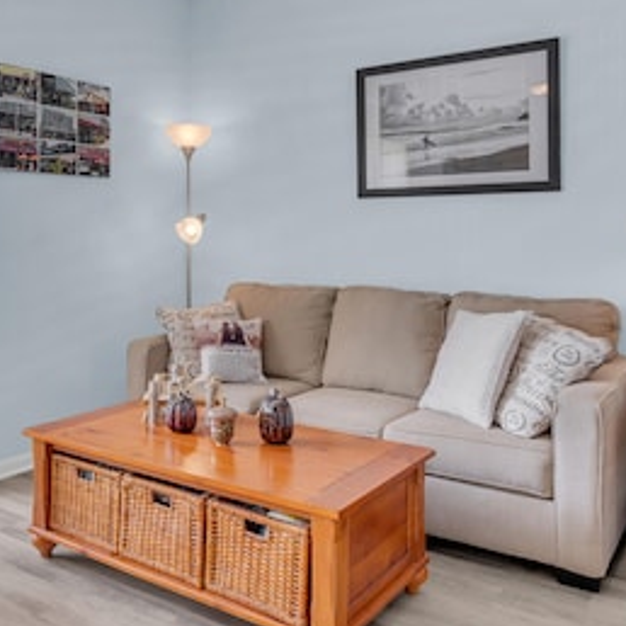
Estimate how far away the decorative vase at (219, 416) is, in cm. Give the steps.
Endpoints: (220, 381), (221, 446)
Actual span ≈ 21.3 cm
Span in pixels = √((221 - 220)² + (446 - 381)²) = 65 px
Focal length ≈ 730 px
Depth = focal length × actual span / span in pixels = 730 × 21.3 / 65 = 239.2 cm
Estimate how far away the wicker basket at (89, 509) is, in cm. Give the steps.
Endpoints: (53, 455), (116, 549)
Actual span ≈ 38.1 cm
Span in pixels = √((116 - 53)² + (549 - 455)²) = 113 px
Depth = focal length × actual span / span in pixels = 730 × 38.1 / 113 = 246.1 cm
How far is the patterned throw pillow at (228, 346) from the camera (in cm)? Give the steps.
Endpoints: (195, 342), (262, 342)
Actual span ≈ 30.7 cm
Span in pixels = 262 - 195 = 67 px
Depth = focal length × actual span / span in pixels = 730 × 30.7 / 67 = 334.5 cm
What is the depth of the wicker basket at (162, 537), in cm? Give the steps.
Endpoints: (123, 477), (201, 583)
Actual span ≈ 40.6 cm
Span in pixels = √((201 - 123)² + (583 - 477)²) = 132 px
Depth = focal length × actual span / span in pixels = 730 × 40.6 / 132 = 224.5 cm
